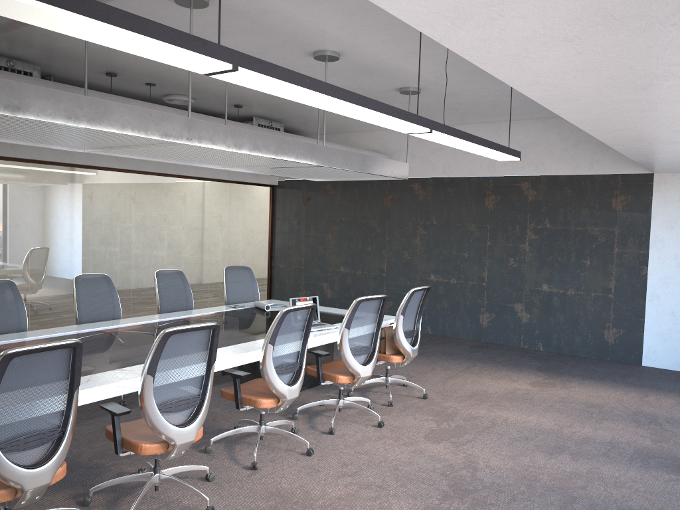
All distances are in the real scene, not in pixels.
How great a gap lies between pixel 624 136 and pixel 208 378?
3.76 m

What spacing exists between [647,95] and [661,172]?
16.2 ft

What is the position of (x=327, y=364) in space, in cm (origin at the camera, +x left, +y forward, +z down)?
(11, 545, 101)

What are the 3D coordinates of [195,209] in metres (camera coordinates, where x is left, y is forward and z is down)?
(2.44, 9.96, -0.77)

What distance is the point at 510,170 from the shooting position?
28.8 feet

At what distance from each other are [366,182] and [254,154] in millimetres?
5555

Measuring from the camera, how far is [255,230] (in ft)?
36.7

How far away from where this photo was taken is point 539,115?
8.22 m

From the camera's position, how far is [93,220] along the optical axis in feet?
27.7

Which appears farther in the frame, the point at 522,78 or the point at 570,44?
the point at 522,78

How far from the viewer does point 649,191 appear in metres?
7.72

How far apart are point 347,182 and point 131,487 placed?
7.37 metres

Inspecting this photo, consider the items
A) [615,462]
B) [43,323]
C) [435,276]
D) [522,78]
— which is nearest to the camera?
[522,78]

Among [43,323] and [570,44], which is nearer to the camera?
[570,44]

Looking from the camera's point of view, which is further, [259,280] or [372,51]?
[259,280]

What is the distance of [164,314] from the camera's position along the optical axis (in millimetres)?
6103

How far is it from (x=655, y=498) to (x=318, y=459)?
7.58 feet

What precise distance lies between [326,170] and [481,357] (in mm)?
3481

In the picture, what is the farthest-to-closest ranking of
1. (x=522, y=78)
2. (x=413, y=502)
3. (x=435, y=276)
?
(x=435, y=276)
(x=413, y=502)
(x=522, y=78)

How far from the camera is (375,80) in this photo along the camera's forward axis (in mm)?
6552

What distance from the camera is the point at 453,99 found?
7378 millimetres

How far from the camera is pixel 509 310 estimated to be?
29.0ft

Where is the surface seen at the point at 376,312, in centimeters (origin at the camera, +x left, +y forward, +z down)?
(-32, 518, 51)
